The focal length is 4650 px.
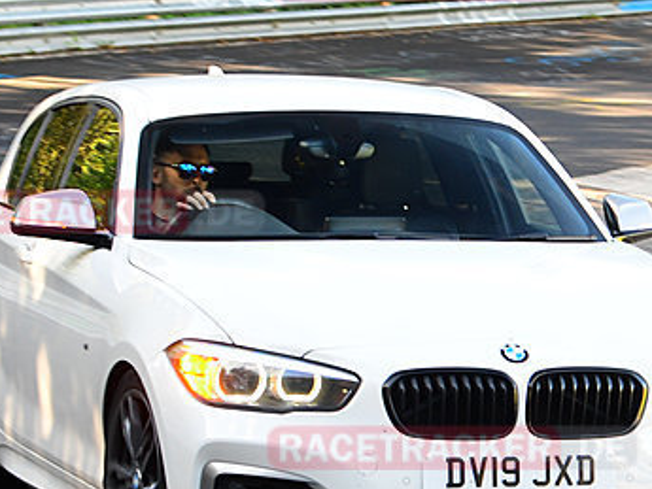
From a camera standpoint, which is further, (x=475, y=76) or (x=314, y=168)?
(x=475, y=76)

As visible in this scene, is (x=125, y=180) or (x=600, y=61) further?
(x=600, y=61)

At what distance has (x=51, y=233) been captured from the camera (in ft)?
52.0

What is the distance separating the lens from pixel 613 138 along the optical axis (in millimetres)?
44631

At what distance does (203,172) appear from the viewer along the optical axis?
16.4 meters

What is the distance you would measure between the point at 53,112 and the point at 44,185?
0.60 meters

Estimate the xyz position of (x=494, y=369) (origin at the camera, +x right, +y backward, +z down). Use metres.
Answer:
(0.50, -13.87, 0.37)

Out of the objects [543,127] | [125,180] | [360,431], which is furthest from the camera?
[543,127]

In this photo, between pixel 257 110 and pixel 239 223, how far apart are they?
83 centimetres

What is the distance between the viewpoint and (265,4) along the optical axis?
59.2 metres

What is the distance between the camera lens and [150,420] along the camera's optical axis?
567 inches

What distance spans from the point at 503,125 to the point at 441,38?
4241 cm

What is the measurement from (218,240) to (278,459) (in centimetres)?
214

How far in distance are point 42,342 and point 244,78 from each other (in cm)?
186

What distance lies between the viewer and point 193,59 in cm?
5385

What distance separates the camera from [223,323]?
14021mm

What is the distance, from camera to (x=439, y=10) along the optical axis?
63022 mm

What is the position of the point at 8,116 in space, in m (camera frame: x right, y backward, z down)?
(-3.05, -44.73, -1.23)

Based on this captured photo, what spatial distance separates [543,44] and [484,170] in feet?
140

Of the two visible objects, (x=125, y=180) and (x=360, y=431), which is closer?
(x=360, y=431)

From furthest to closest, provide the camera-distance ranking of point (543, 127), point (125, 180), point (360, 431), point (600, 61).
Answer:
point (600, 61)
point (543, 127)
point (125, 180)
point (360, 431)

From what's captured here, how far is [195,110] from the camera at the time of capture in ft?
54.8

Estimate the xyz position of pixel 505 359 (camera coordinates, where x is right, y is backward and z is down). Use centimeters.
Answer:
(54, -1391, 35)
